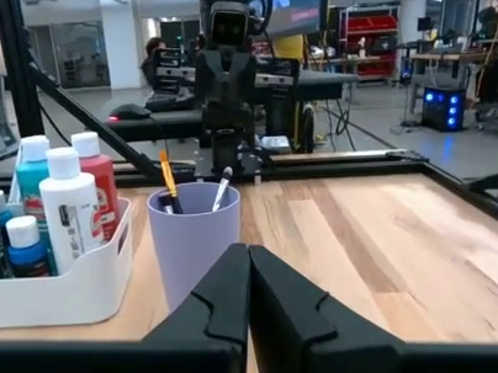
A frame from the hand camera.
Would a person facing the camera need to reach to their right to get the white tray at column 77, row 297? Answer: yes
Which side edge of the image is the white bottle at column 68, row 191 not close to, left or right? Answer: right
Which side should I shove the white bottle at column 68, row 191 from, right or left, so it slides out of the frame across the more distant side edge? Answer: left
